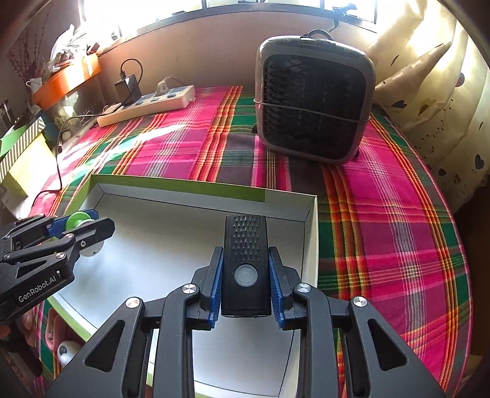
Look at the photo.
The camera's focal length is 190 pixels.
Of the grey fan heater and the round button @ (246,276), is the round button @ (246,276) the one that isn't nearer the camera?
No
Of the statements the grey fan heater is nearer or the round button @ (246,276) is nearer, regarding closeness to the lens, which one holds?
The round button is nearer
